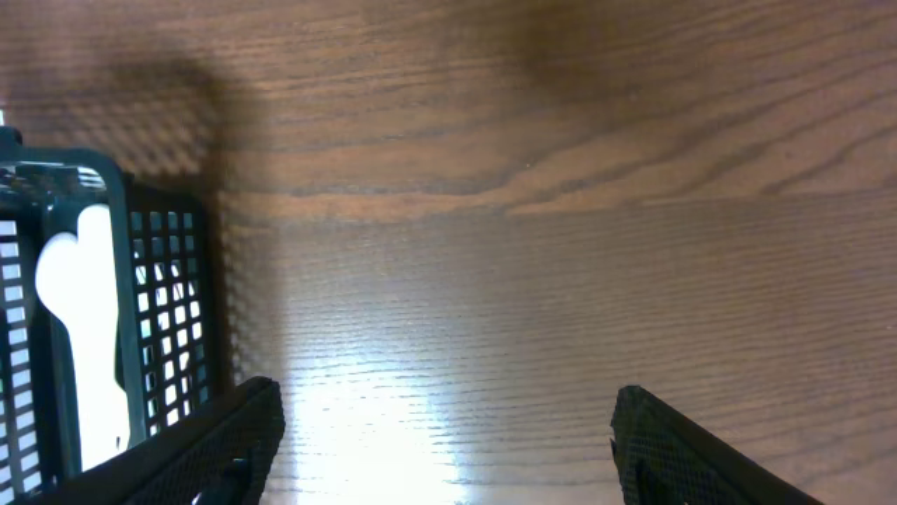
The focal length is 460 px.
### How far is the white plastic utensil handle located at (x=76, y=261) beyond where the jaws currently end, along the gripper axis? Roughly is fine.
16 cm

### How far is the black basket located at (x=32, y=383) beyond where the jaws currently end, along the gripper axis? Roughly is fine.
13 cm

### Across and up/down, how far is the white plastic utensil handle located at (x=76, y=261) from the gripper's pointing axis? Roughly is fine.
left: 22 cm, down: 4 cm

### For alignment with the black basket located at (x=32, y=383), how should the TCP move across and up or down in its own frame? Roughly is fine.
left: 24 cm, down: 11 cm

